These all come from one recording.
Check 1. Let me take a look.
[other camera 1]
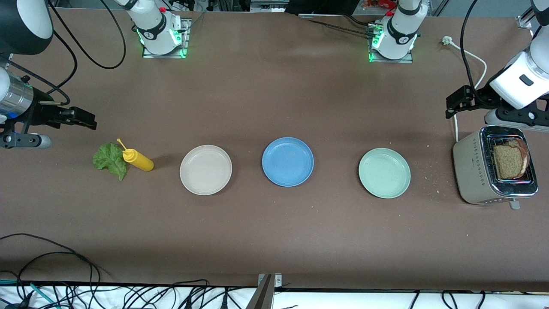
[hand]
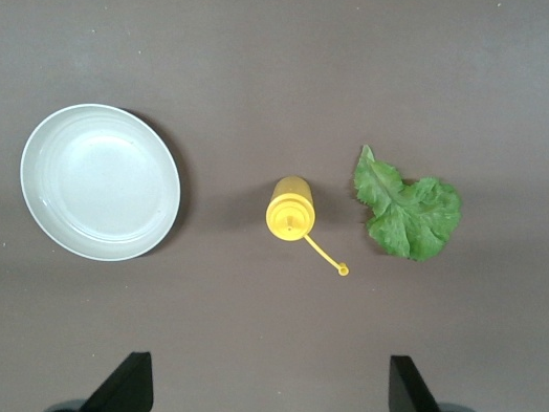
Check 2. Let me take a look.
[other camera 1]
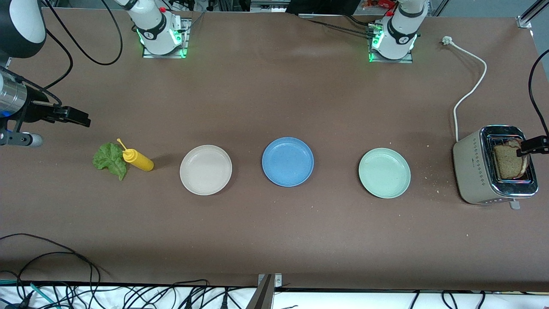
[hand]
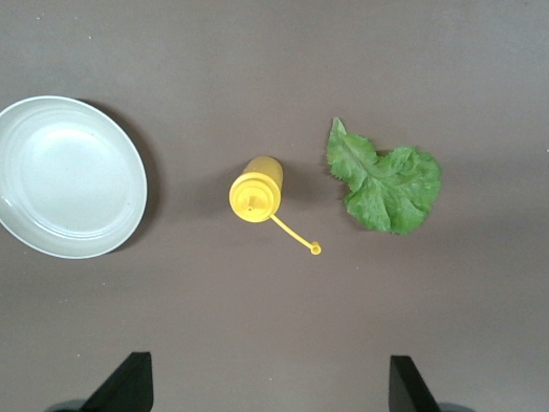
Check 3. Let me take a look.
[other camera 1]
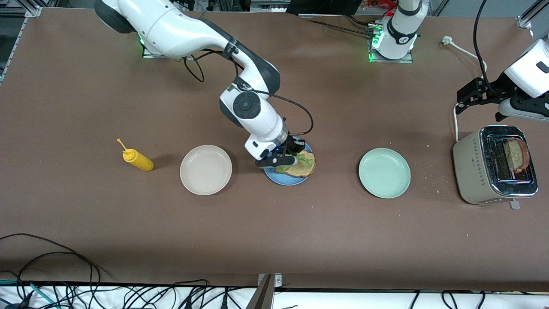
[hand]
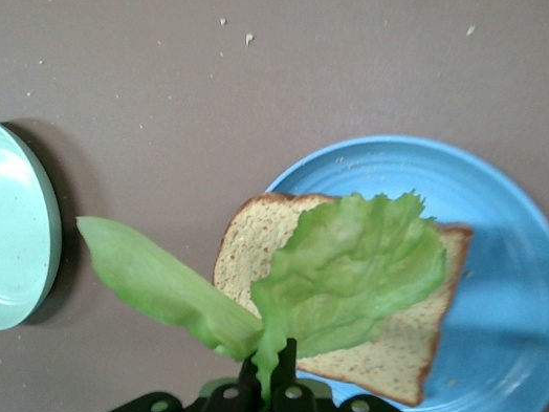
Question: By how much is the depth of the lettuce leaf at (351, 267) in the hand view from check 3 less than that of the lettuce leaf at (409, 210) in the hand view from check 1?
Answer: 366 mm

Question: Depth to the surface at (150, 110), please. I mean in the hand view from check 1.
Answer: 519 mm

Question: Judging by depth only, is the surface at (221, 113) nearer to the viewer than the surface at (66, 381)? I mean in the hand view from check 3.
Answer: Yes

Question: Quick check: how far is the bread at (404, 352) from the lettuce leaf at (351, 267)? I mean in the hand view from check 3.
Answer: 115 mm

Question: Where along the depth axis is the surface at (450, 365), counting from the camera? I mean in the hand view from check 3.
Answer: 240 mm

